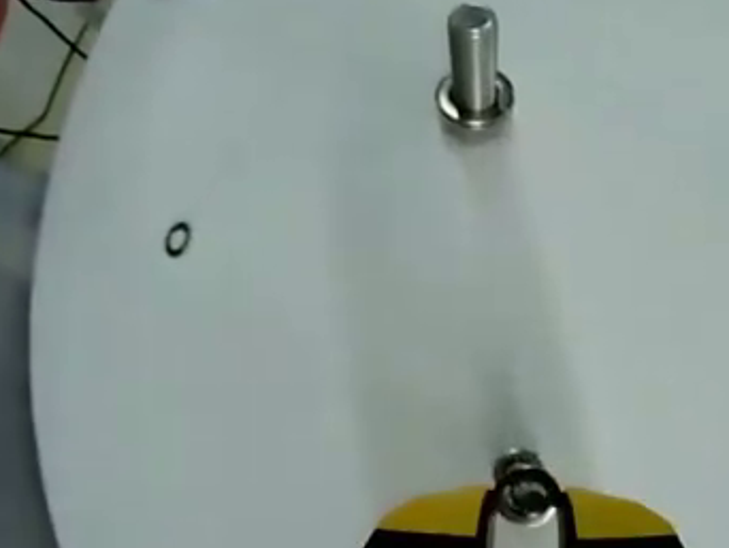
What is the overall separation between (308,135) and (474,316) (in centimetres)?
12.8

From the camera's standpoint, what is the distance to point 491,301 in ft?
0.592

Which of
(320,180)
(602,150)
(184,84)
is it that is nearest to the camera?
(602,150)

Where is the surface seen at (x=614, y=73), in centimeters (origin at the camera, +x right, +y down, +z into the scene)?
(12.6, -11.2, 19.9)

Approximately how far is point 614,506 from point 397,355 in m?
0.114

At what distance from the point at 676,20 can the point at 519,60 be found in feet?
0.381

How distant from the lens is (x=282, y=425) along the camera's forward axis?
7.46 inches

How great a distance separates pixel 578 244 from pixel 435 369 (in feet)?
0.267

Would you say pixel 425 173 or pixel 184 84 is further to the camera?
pixel 184 84

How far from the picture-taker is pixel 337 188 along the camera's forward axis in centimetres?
21.6

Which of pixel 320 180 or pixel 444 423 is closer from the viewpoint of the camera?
pixel 444 423

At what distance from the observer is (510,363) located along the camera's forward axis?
0.171 m

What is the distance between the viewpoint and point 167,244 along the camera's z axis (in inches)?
9.29

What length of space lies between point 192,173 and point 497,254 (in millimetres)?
176

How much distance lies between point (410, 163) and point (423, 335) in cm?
8.2

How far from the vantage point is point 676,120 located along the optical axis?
0.596ft

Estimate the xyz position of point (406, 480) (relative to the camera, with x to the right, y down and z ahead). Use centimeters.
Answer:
(1.3, 8.3, 16.9)

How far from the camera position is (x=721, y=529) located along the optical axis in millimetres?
123

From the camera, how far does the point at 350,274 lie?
20.1 cm

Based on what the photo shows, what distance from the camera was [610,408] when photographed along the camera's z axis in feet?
0.506

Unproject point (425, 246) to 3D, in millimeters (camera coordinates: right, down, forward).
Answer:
(26, -12, 195)

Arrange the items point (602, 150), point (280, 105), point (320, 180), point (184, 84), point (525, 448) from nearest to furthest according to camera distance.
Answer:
point (525, 448), point (602, 150), point (320, 180), point (280, 105), point (184, 84)

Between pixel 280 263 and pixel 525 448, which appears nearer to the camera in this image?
pixel 525 448
